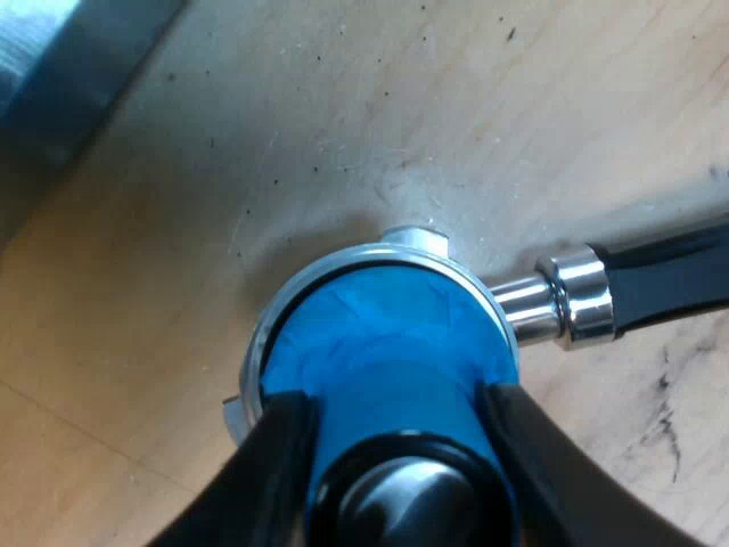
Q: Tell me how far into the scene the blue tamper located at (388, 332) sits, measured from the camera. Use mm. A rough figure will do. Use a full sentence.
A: The camera is separated from the blue tamper located at (388, 332) by 124 mm.
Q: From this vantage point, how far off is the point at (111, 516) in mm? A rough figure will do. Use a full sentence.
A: The camera sees the point at (111, 516) at a depth of 181 mm.
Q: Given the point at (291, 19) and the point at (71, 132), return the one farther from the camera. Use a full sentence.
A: Checking the point at (291, 19) against the point at (71, 132), the farther from the camera turns out to be the point at (291, 19).
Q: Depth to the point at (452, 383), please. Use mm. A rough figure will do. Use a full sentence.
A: The point at (452, 383) is at a depth of 105 mm.
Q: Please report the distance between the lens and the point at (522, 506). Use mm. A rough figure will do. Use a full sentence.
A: From the viewpoint of this photo, the point at (522, 506) is 90 mm away.
